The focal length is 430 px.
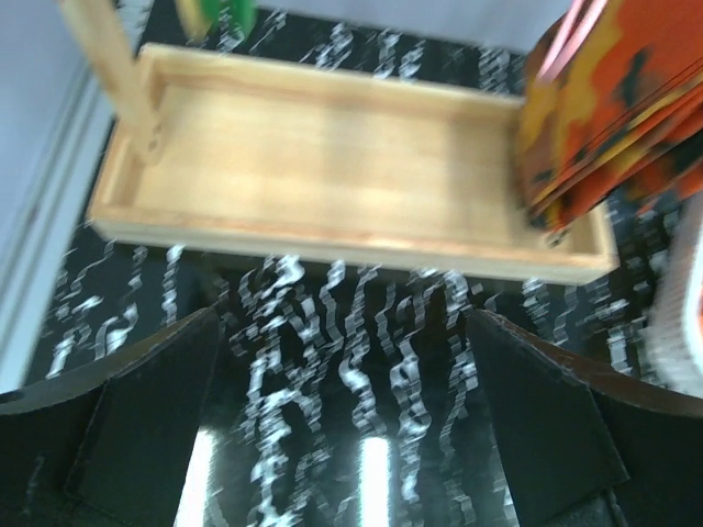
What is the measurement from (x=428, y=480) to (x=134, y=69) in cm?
49.1

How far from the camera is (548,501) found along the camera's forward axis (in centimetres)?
9.2

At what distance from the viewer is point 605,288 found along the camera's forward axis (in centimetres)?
53.3

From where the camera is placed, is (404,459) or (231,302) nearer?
(404,459)

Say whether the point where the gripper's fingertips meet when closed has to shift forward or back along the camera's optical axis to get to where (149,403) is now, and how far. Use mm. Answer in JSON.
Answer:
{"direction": "back", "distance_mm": 52}

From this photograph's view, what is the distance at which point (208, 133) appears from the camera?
526mm

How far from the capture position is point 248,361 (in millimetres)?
436

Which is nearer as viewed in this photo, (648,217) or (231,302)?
(231,302)

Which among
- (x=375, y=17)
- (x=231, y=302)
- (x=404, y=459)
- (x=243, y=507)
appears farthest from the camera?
(x=375, y=17)

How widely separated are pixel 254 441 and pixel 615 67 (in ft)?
1.451

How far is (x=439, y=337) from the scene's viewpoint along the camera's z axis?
476mm

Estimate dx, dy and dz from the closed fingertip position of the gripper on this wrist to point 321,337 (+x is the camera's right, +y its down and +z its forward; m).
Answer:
(-0.032, 0.055, 0.308)

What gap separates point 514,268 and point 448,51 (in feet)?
1.223

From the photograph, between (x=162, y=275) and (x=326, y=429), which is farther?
(x=162, y=275)

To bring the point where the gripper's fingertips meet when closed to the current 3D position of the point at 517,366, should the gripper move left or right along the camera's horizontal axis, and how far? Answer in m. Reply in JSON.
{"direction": "right", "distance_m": 0.044}

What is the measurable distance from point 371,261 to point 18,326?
0.365 meters

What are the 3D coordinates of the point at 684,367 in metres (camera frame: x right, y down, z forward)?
(0.350, 0.105, 0.446)

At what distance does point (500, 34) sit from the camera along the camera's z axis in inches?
25.73

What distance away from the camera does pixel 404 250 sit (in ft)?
1.508

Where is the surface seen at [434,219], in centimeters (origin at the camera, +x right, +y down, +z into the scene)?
(10.0, -6.0, 52.7)

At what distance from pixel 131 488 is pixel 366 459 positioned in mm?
363

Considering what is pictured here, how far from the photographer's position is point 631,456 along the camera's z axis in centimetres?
6.6

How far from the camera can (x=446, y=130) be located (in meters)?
0.582

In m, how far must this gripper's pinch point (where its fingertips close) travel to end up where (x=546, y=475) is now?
0.076

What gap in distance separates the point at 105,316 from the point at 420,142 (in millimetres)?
425

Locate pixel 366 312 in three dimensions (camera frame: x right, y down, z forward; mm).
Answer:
(14, 50, 475)

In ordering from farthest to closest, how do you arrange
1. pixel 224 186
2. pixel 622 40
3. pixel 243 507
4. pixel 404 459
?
pixel 224 186
pixel 404 459
pixel 243 507
pixel 622 40
